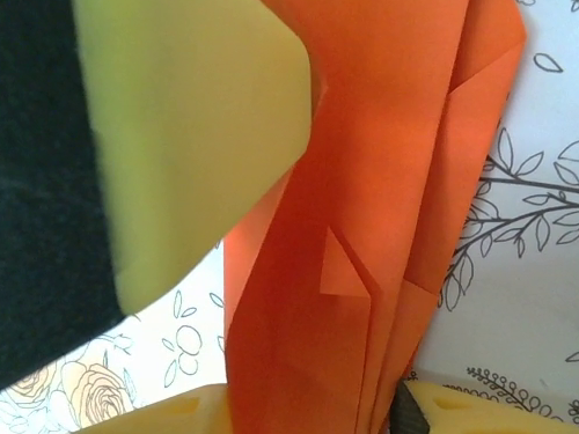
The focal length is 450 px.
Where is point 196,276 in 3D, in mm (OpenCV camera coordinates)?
(-25, 16, 122)

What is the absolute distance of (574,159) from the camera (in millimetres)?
80

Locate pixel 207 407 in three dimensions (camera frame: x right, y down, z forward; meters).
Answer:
(-0.014, 0.033, 0.077)

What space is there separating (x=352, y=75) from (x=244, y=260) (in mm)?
43

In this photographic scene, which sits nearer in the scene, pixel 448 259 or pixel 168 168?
pixel 168 168

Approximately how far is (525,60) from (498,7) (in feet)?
0.037

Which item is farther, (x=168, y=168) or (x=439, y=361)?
(x=439, y=361)

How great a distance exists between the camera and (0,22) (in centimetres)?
3.1

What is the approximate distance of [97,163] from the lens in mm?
36

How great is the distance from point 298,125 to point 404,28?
3.8 cm

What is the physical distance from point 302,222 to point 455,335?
3.8cm

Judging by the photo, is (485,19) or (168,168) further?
(485,19)

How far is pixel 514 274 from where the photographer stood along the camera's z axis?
8.4cm

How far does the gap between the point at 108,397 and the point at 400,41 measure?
0.127 metres

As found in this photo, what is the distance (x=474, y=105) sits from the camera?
0.085 m

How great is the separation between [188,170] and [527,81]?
0.072 meters

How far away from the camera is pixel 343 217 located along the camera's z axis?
0.296 feet

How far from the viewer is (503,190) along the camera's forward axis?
86mm

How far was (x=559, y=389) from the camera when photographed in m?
0.080

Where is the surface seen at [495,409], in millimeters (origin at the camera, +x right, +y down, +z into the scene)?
(34, 32, 73)

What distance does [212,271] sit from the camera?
4.70 inches
